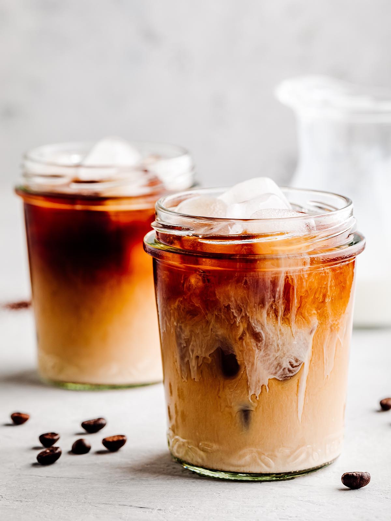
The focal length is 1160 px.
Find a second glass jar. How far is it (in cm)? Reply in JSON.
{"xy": [96, 263], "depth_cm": 56.2}
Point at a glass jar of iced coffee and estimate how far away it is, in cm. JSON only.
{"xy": [255, 326], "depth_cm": 44.4}
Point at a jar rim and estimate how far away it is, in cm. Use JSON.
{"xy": [260, 234], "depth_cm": 43.8}
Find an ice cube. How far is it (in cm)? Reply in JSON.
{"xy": [253, 191], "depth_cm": 47.0}
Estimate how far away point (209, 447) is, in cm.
46.1
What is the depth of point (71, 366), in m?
0.577
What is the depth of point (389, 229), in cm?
65.2
